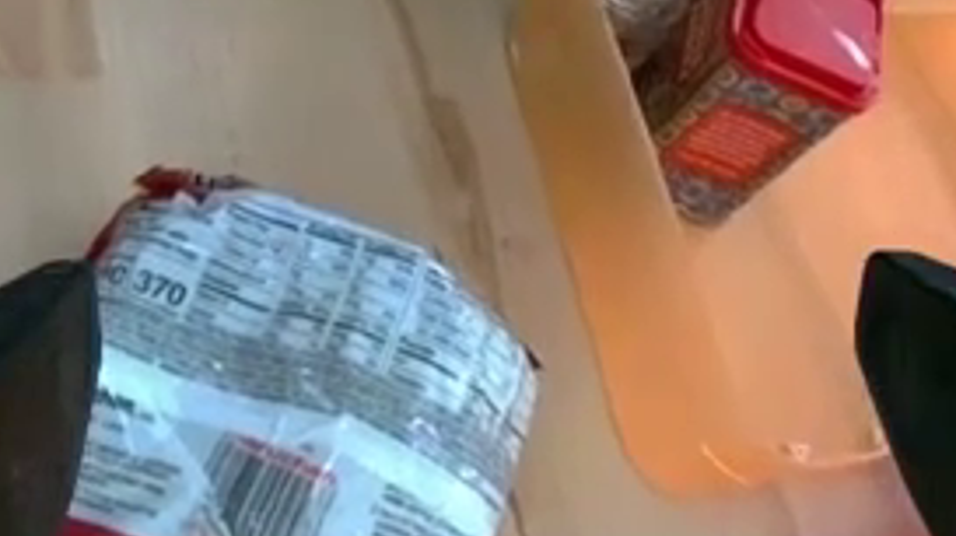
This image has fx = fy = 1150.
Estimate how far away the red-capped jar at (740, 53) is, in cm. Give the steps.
Real size ≈ 5.4 cm
Edge pixels: (687, 13), (835, 124)
Size in the image = √((835 - 687)² + (124 - 13)²) = 185 px
Distance from the camera = focal length × real size / size in the image = 1150 × 5.4 / 185 = 33.6 cm
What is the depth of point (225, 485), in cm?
25.7
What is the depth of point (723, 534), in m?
0.33
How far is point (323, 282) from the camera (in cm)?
28.1
